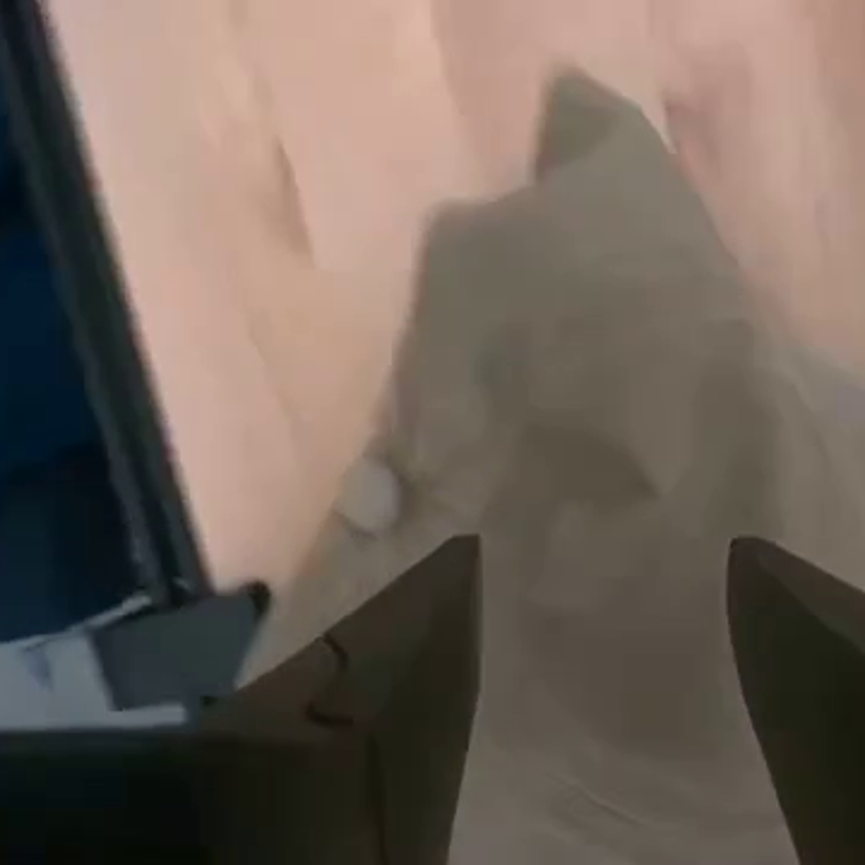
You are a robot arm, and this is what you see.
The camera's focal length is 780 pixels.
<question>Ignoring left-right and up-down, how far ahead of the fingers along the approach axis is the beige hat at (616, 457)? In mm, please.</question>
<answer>90 mm</answer>
